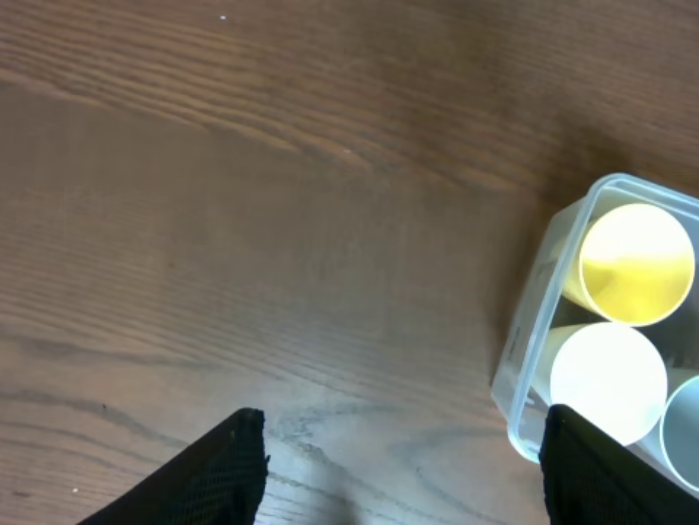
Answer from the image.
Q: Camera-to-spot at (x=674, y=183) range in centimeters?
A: about 37.0cm
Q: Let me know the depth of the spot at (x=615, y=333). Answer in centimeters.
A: about 28.2cm
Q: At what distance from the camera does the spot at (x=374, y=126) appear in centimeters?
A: about 38.6cm
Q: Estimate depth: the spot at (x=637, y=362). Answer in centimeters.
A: about 28.1cm
